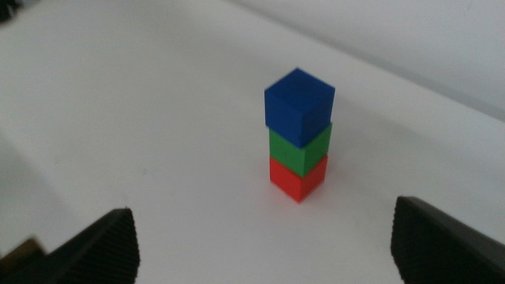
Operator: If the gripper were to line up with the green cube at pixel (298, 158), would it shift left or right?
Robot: Right!
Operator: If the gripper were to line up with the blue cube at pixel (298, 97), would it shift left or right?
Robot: Right!
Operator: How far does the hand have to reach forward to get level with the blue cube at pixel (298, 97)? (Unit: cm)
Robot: About 23.5 centimetres along the axis.
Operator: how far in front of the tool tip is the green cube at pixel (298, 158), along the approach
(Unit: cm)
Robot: Estimated 25.0 centimetres.
